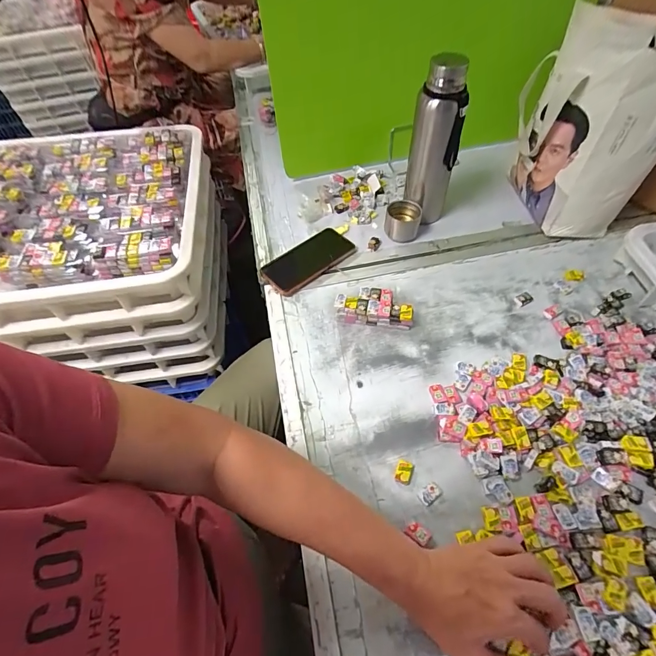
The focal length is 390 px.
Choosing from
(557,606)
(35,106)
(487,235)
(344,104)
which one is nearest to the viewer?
(557,606)

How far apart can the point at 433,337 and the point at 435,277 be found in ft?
0.416

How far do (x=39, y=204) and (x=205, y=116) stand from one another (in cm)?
53.7

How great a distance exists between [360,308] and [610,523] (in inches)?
15.62

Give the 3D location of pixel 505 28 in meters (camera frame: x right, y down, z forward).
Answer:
(0.272, -0.460, 0.594)

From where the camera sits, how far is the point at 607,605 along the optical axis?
38.1 centimetres

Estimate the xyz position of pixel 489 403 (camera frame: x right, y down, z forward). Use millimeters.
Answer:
(210, 98, 502)

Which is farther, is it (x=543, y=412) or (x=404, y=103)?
(x=404, y=103)

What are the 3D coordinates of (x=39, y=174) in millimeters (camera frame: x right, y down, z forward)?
(-563, -300, 753)

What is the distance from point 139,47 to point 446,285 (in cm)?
85.2

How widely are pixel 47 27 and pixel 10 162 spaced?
2.258ft

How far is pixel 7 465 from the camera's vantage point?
19.1 cm

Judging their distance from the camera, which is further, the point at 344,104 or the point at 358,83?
the point at 344,104

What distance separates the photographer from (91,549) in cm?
20.9

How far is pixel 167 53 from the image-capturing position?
0.906m

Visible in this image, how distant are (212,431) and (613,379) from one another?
508 millimetres

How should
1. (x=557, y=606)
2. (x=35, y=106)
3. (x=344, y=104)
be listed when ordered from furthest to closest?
(x=35, y=106)
(x=344, y=104)
(x=557, y=606)

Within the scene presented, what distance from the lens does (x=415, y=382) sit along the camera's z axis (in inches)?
21.60

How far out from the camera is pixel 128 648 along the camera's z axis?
0.208 metres

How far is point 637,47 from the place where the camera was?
19.23 inches

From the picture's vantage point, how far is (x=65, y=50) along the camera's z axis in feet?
3.738

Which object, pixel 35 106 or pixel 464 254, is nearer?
pixel 464 254

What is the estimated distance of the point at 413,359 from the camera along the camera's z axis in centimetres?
56.9
